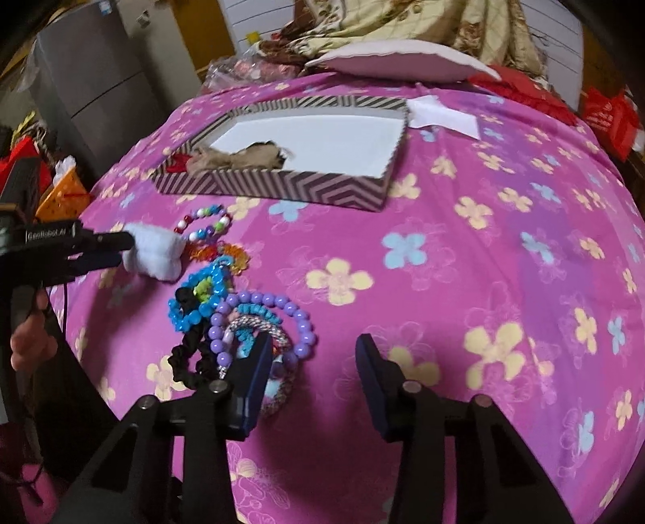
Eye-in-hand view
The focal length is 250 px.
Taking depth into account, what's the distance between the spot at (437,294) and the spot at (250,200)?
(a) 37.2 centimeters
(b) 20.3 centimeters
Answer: (b)
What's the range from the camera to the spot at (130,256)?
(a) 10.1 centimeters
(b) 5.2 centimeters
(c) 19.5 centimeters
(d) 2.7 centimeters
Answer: (c)
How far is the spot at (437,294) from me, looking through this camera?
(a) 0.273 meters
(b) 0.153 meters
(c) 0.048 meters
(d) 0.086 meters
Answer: (b)
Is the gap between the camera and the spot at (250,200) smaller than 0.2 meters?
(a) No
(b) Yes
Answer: (a)
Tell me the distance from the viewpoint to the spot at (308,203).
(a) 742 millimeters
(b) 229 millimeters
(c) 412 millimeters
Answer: (b)
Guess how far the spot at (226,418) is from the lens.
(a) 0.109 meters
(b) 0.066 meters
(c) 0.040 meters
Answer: (b)
